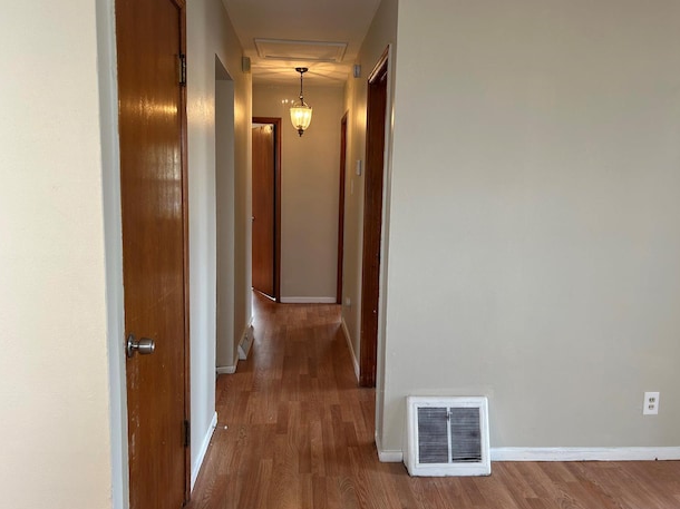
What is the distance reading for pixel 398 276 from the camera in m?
2.28

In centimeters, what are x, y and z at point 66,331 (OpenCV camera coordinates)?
(-66, 18, 117)

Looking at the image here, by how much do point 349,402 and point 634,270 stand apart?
1758mm

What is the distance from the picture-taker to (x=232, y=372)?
11.3 feet

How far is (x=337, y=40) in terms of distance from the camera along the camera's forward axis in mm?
3383

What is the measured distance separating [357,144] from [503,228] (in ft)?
5.59

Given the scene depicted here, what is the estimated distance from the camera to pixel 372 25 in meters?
2.92

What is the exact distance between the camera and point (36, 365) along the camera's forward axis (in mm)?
1170

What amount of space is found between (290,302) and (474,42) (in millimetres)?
3897

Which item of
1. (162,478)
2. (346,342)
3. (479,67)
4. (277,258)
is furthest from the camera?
(277,258)

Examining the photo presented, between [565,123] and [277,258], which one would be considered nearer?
[565,123]

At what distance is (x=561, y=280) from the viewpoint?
2329 mm

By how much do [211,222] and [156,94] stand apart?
3.27 ft

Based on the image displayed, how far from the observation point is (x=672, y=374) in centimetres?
243

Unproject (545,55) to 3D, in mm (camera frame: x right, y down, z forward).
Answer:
(924, -897, 2185)

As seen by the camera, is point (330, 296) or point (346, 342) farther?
point (330, 296)

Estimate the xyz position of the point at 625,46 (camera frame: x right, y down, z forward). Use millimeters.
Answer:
(1298, -946, 2208)

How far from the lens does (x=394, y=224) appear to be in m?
2.24

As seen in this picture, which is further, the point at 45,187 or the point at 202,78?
the point at 202,78

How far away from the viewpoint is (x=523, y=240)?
7.51ft

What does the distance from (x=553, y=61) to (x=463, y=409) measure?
1.66 metres

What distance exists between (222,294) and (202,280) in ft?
3.38

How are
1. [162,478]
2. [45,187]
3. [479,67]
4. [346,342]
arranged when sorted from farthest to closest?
[346,342]
[479,67]
[162,478]
[45,187]
